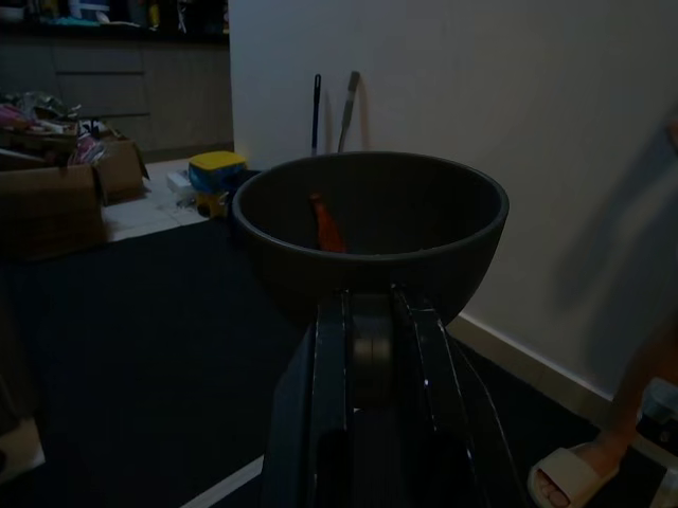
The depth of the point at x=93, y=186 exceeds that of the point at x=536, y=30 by sixty-seven centimetres.
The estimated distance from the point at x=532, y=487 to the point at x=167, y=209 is one hundred eighty centimetres.
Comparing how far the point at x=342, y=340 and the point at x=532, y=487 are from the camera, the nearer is the point at x=342, y=340.
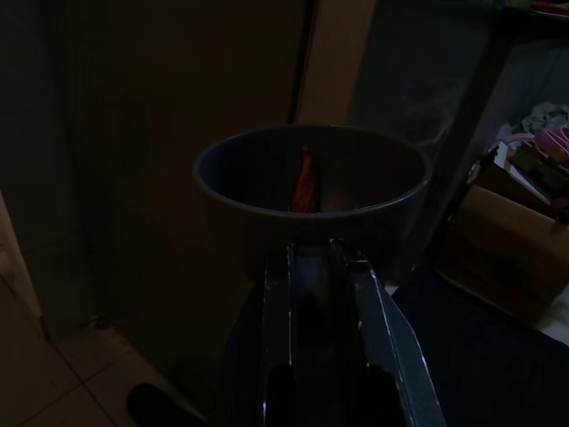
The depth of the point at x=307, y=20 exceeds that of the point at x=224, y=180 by fifteen centimetres.
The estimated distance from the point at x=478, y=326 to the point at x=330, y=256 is one hundred fourteen centimetres.
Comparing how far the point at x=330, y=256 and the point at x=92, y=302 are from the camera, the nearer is the point at x=330, y=256.
